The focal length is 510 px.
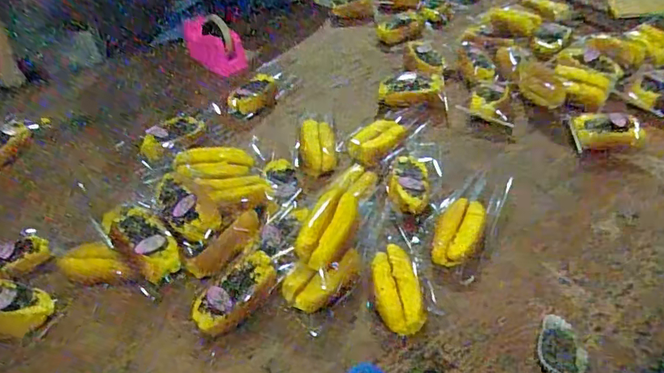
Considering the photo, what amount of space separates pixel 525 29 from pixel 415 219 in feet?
2.15

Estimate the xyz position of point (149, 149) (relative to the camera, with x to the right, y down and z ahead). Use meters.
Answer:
(-0.328, -0.067, 0.919)

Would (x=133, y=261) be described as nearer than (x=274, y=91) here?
Yes

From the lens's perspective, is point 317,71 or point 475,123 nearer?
point 475,123

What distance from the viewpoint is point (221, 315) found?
64.5cm

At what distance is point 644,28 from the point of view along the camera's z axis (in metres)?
1.16

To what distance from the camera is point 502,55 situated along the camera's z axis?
3.702ft

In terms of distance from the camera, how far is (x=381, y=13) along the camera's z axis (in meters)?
1.37

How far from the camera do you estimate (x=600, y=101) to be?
0.99 metres

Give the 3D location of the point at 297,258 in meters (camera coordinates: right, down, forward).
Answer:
(-0.046, 0.097, 0.687)

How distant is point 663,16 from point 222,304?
118.5 cm

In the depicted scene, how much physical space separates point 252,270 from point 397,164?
31.7 centimetres

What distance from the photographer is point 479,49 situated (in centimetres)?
116.8

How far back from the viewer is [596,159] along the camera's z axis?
88.7cm

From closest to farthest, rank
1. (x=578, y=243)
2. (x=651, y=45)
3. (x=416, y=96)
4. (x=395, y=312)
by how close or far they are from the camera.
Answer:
(x=395, y=312), (x=578, y=243), (x=416, y=96), (x=651, y=45)

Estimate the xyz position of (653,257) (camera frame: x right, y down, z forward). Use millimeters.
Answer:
(458, 101, 728)

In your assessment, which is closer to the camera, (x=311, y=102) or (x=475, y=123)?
(x=475, y=123)

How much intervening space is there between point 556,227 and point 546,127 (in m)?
0.25

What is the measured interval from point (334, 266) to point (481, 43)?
29.13 inches

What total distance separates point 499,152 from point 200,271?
1.878 ft

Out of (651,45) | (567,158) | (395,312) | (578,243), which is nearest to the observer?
(395,312)

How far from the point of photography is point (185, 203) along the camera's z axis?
2.436 feet

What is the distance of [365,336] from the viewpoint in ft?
2.20
